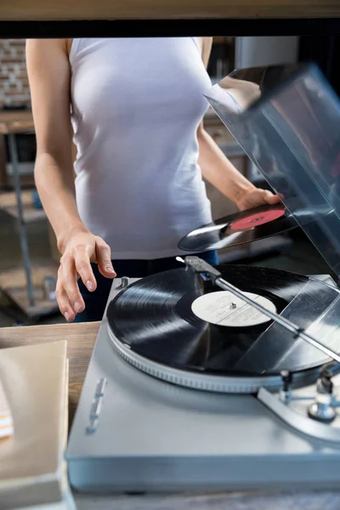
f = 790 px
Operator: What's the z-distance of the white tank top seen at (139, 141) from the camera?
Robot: 1.682 m, roughly.
